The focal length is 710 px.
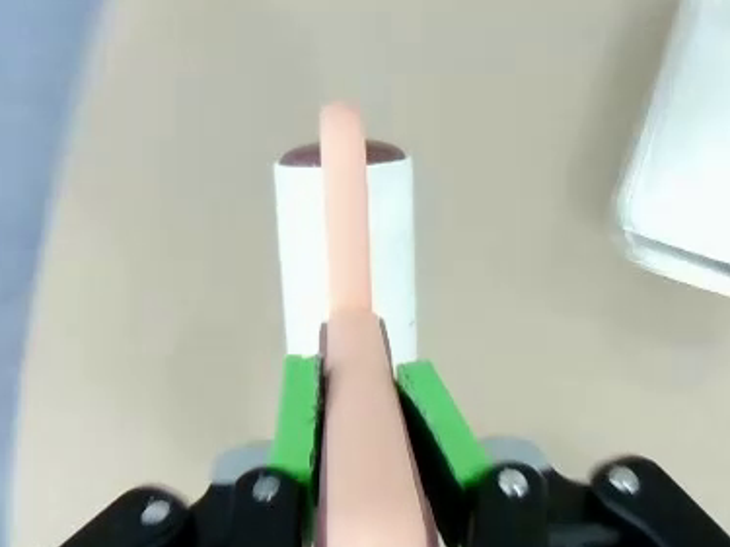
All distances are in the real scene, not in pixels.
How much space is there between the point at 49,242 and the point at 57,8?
1088 mm

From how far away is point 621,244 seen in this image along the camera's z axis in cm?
40.3

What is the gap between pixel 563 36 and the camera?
0.388 meters

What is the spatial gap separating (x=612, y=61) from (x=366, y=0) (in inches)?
5.99

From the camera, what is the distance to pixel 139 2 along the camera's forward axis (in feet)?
1.432

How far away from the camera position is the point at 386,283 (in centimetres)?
19.6

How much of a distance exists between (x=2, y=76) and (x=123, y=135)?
1.179 metres

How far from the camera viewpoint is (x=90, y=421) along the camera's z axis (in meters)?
0.499

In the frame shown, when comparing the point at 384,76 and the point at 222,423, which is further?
the point at 222,423

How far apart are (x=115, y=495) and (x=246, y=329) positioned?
0.183 metres

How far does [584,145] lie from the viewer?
1.305 feet

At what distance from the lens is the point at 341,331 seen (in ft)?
0.525

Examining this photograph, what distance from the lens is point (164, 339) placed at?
47.3 centimetres

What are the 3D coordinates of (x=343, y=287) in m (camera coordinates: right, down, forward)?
(-0.005, 0.003, 0.171)

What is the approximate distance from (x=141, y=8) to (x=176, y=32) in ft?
0.108

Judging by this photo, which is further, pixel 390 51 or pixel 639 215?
pixel 390 51

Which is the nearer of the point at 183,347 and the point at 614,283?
the point at 614,283

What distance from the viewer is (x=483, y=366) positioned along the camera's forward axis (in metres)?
0.433

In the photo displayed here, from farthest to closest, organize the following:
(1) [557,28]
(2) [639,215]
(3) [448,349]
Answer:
1. (3) [448,349]
2. (1) [557,28]
3. (2) [639,215]

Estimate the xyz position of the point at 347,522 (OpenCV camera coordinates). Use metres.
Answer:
(-0.003, 0.040, 0.110)

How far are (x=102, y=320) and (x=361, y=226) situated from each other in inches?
14.22

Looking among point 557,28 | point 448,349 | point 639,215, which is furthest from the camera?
point 448,349

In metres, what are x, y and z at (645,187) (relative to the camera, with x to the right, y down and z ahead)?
(0.145, -0.042, 0.344)
